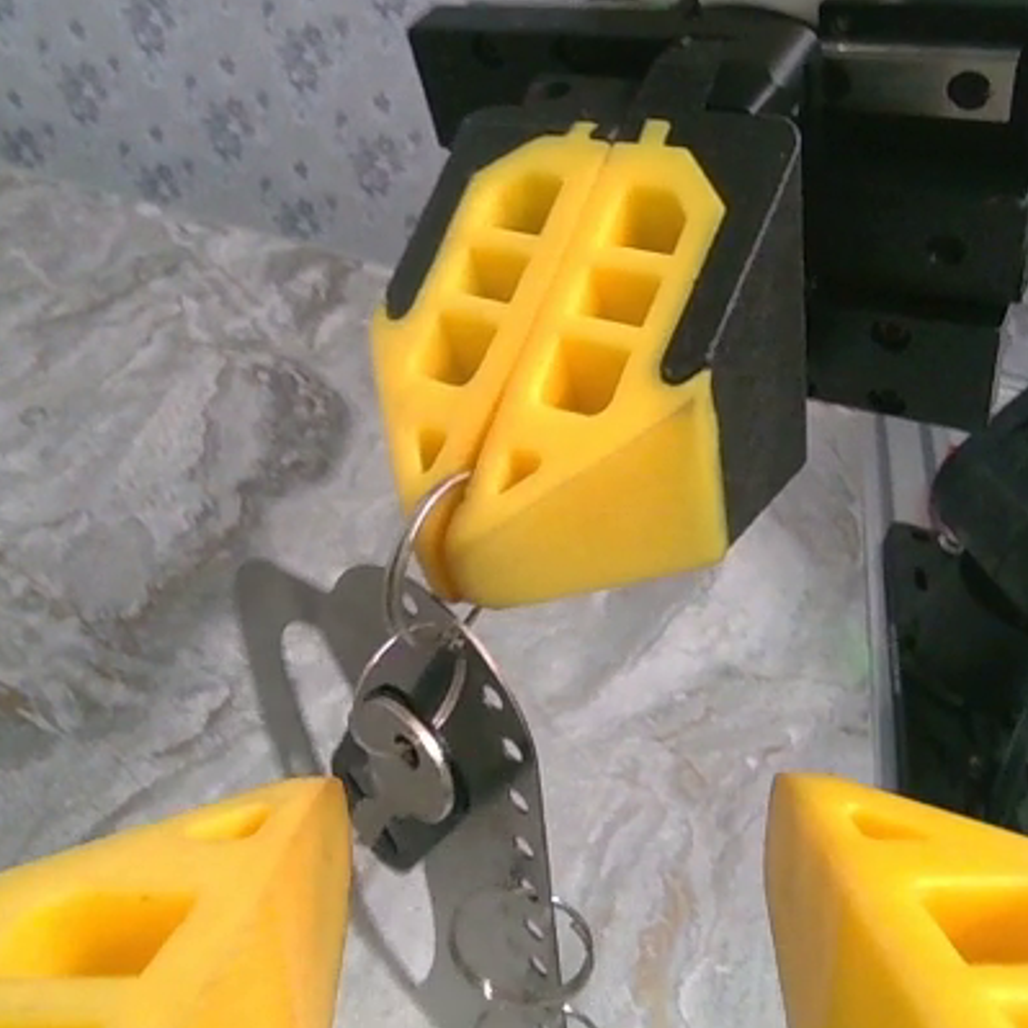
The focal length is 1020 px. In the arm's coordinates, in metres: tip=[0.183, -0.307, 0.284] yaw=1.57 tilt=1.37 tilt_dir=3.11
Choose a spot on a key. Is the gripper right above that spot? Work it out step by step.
Key: at (395, 769)
Spot straight below the gripper: below the image
Error right in the image ≈ -0.017 m
Error up in the image ≈ 0.025 m
Image right, in the arm's axes = (cos(yaw), sin(yaw)) = (cos(1.57), sin(1.57)) = (0.001, 1.000)
Image up, in the arm's axes = (-sin(yaw), cos(yaw)) = (-1.000, 0.001)
Move = error right * image right + error up * image up = -0.017 * (0.001, 1.000) + 0.025 * (-1.000, 0.001) = (-0.025, -0.017) m
Target = tip + move = (0.183, -0.307) + (-0.025, -0.017) = (0.158, -0.324) m
Length of the move = sqrt((-0.025)^2 + (-0.017)^2) = 0.030 m
Lined up (within 0.02 m)? 0.030 >= 0.02, so no
